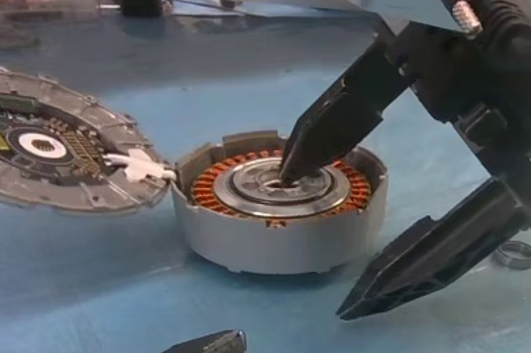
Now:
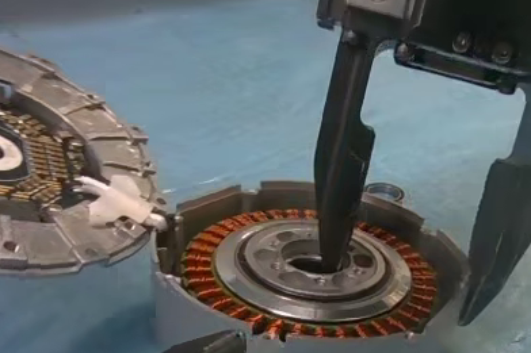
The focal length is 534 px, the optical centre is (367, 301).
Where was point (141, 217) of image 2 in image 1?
moved
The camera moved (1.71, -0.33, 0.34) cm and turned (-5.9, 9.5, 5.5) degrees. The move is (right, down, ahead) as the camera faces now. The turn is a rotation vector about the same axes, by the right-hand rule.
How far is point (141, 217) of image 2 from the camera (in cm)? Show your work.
Same point in image 1: it moved, so can't triangulate
Estimated depth ≈ 14.8 cm
